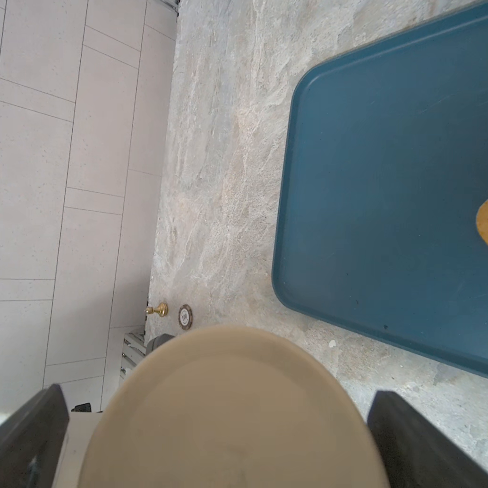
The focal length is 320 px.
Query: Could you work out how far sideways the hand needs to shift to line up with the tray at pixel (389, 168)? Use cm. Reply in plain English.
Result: The off-center distance of the tray at pixel (389, 168) from the gripper centerline is 16.6 centimeters right.
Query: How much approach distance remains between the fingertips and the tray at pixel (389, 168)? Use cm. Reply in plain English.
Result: The along-axis distance from the fingertips to the tray at pixel (389, 168) works out to 23.6 centimeters.
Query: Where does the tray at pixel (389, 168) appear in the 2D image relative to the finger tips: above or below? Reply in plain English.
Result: The tray at pixel (389, 168) appears above the finger tips in the 2D image.
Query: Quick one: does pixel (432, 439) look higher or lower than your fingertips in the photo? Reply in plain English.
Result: Pixel (432, 439) is lower in the photo.
